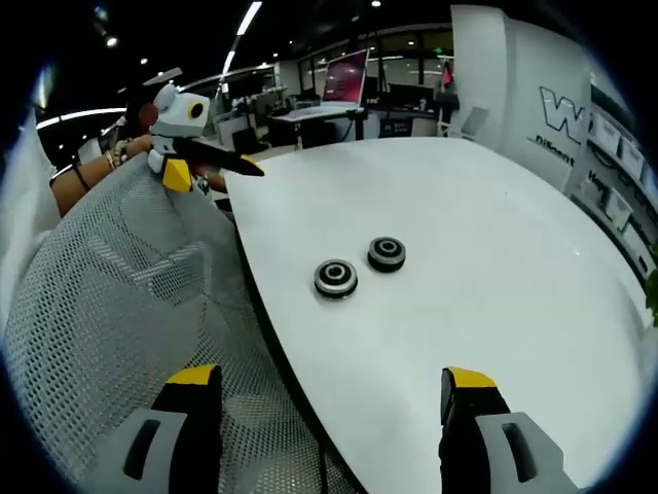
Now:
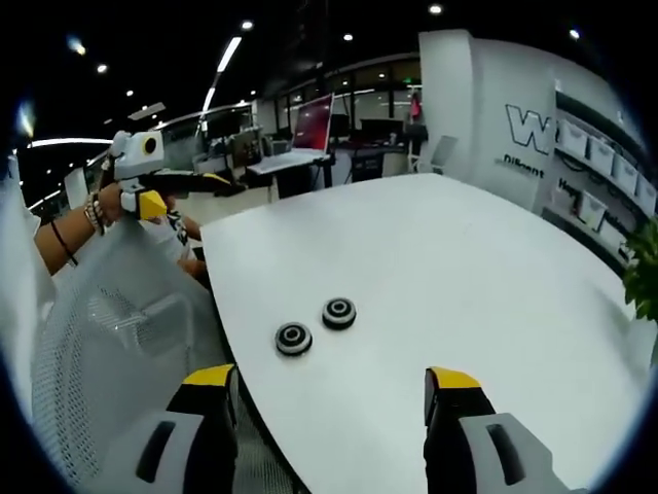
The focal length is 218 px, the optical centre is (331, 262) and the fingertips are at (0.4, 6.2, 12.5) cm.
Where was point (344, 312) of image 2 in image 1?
[394, 252]
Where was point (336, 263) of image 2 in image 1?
[379, 206]
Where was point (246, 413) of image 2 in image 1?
[270, 359]
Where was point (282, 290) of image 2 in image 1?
[319, 228]
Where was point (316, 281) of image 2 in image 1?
[357, 221]
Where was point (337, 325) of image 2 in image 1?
[385, 267]
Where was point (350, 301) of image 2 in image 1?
[399, 241]
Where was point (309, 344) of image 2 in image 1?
[354, 286]
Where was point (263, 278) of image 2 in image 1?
[298, 216]
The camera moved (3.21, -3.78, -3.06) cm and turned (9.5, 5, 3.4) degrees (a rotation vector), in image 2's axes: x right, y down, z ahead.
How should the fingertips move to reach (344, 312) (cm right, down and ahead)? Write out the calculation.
Same point in image 1: (394, 252)
Lens distortion: small
With the camera's turn undone = (394, 252) rotated by (-9.5, -5, -3.4) degrees = (374, 285)
Shift in x = 374 - 344 = 30 px
Pixels from centre = 374 - 331 = 43 px
Depth = (focal length * move right - pixels from centre * move ahead) / shift = (218 * 3.21 - 43 * (-3.06)) / 30 = (699.78 - (-131.58)) / 30 = 831.36 / 30 = 27.7 cm
Right of the camera ~ 1.7 cm
Down from the camera ~ 6.5 cm
From the fingertips = (right, down, depth) - fingertips = (1.7, 6.5, 27.7) - (0.4, 6.2, 12.5) = (1.3, 0.3, 15.2) cm
If I closed now, would that point be between the fingertips? no
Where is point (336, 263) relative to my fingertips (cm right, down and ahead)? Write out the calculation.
Same point in image 1: (379, 206)
Lens distortion: too large to triangulate
Depth by eye ~ 38.7 cm
Right of the camera = (x - centre x) * depth / focal length = (336 - 331) * 38.7 / 218 = 0.9 cm
Down from the camera = (y - centre y) * depth / focal length = (263 - 262) * 38.7 / 218 = 0.2 cm
From the fingertips = (right, down, depth) - fingertips = (0.9, 0.2, 38.7) - (0.4, 6.2, 12.5) = (0.5, -6.0, 26.2) cm
If I closed now, would that point be between the fingertips? no
